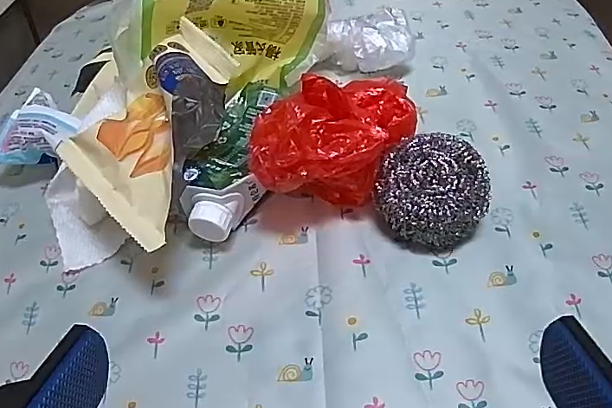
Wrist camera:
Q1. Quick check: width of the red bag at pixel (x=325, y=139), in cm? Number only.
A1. 8.8

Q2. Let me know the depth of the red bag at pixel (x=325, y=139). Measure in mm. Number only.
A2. 318

